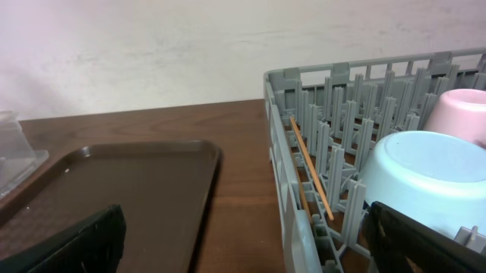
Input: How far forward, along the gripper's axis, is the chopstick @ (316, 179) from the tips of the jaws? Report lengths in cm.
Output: About 19.7cm
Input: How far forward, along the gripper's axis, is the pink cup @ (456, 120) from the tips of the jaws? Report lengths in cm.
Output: About 18.5cm
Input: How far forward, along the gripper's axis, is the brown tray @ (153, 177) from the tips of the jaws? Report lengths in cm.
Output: About 26.0cm
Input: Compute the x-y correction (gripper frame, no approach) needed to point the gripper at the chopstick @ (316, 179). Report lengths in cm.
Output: Right by 9.7cm, down by 11.4cm
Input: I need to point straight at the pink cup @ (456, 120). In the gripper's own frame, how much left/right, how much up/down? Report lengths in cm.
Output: Right by 24.0cm, down by 2.6cm
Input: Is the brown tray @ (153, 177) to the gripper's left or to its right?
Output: Left
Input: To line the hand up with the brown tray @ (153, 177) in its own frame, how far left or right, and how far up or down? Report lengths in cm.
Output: Left by 14.3cm, down by 15.5cm
